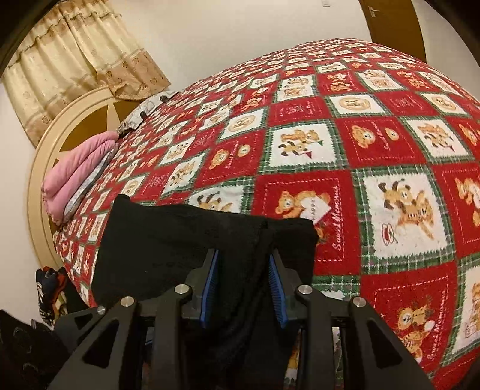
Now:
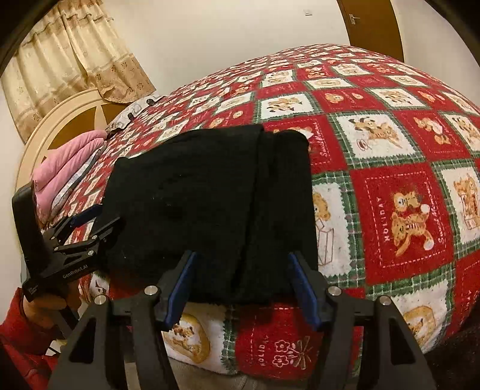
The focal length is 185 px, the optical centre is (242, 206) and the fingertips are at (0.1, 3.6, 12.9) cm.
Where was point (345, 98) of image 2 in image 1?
[376, 138]
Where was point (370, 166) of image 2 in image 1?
[388, 270]
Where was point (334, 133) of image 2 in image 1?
[357, 210]
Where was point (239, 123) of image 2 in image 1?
[243, 169]
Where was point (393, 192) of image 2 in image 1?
[402, 307]
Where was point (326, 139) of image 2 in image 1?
[345, 219]
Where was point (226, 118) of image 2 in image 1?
[231, 154]
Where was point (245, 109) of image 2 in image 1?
[253, 142]
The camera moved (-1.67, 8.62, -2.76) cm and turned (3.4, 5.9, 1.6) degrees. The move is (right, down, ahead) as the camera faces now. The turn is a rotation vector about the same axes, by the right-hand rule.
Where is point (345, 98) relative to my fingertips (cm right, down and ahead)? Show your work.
Match in image 1: (376, 138)
Lens distortion: too large to triangulate
Estimated depth ~ 20.5 cm
Right of the camera ~ 15.1 cm
Down from the camera ~ -15.9 cm
From the fingertips = (right, down, depth) - fingertips = (15.1, -15.9, 20.5) - (0.1, 3.6, 12.9) = (15.0, -19.5, 7.6) cm
If I closed now, would that point be between the fingertips? no
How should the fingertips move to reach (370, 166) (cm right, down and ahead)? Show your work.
Match in image 1: (388, 270)
Lens distortion: too large to triangulate
Estimated depth ~ 13.2 cm
Right of the camera ~ 11.3 cm
Down from the camera ~ -3.6 cm
From the fingertips = (right, down, depth) - fingertips = (11.3, -3.6, 13.2) - (0.1, 3.6, 12.9) = (11.2, -7.2, 0.3) cm
If I closed now, would that point be between the fingertips? no
